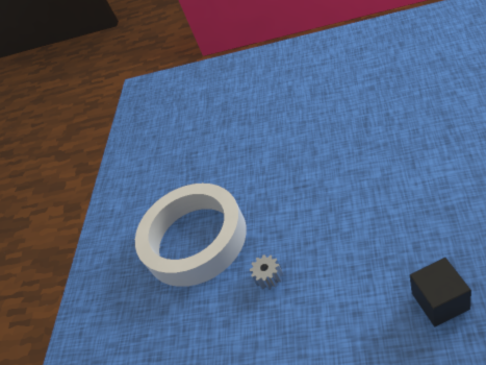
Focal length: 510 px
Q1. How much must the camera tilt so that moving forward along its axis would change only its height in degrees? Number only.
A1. 46

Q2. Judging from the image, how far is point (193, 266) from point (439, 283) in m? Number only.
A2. 0.205

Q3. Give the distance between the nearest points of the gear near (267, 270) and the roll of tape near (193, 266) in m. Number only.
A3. 0.028

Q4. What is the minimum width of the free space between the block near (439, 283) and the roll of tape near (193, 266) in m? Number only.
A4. 0.159

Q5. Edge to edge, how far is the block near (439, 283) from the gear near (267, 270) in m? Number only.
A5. 0.109

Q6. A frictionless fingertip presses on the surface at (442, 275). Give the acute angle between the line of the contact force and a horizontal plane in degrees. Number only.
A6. 90

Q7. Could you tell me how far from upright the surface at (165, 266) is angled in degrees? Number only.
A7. 88

